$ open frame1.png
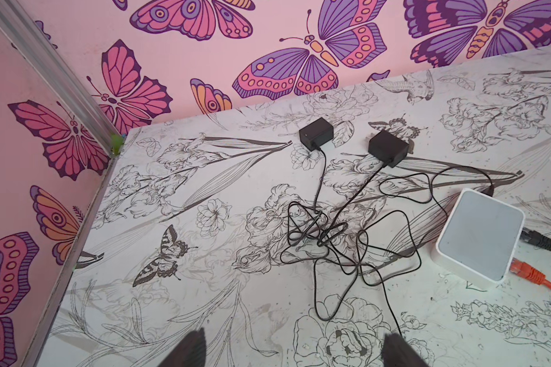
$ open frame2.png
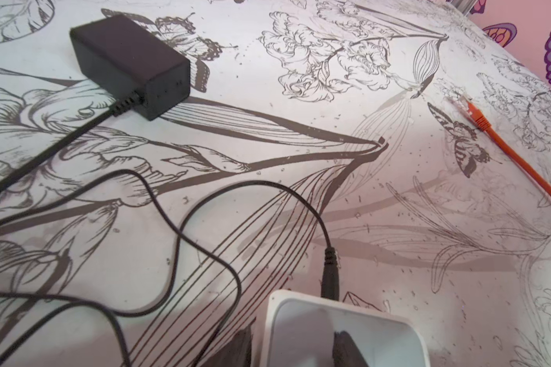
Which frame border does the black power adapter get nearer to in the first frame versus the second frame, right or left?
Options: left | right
right
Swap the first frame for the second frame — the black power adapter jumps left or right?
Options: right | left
left
